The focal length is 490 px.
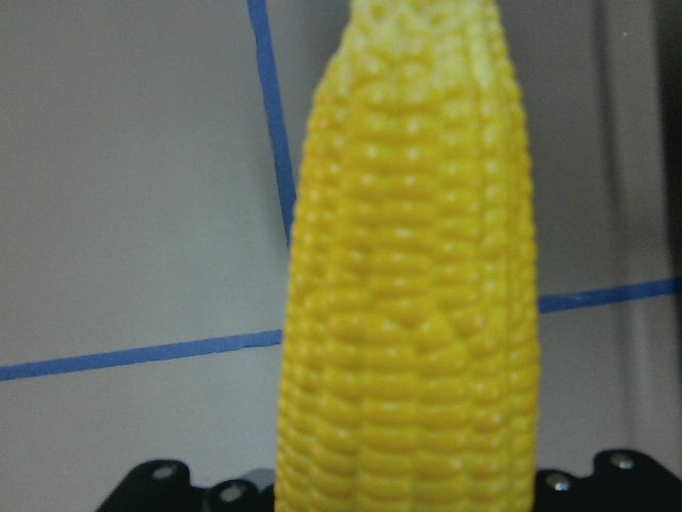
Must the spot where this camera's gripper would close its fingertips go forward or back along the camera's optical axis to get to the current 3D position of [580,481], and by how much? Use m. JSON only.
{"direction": "back", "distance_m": 0.051}

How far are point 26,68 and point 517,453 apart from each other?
39.4 cm

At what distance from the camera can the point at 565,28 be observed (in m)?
0.336

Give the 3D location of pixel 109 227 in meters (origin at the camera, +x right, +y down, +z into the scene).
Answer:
(-0.172, -0.022, 0.363)

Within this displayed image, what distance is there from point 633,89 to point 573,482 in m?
0.321

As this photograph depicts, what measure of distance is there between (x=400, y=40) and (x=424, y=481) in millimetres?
78

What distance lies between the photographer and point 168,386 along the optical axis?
1.243 ft

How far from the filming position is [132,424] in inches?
15.12

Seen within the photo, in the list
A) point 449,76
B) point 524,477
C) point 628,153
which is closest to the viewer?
point 449,76

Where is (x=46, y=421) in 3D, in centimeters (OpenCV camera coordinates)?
(-23.3, 12.8, 38.6)

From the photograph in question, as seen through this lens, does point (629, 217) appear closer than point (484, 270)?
No

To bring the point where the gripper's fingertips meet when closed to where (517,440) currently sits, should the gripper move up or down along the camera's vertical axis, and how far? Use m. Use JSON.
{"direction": "up", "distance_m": 0.020}

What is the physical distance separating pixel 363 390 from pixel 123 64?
340 mm

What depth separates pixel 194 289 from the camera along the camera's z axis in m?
0.367

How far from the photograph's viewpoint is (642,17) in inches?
13.12

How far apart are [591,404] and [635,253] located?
11.8 cm

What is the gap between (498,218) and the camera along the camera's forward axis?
0.089 metres

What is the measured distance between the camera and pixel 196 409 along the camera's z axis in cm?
38.1

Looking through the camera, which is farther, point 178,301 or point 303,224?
point 178,301

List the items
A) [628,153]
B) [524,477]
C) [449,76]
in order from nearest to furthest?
[449,76], [524,477], [628,153]

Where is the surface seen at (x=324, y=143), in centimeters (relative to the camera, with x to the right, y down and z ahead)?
(-0.3, -2.0, 8.8)

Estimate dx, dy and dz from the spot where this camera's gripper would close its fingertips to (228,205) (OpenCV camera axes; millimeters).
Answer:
(-96, -96, 198)

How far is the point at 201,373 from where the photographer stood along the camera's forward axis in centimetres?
37.7

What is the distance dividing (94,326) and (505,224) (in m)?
0.363

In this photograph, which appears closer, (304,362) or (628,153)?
(304,362)

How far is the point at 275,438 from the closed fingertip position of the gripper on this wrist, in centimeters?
24.6

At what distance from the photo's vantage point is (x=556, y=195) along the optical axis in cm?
35.2
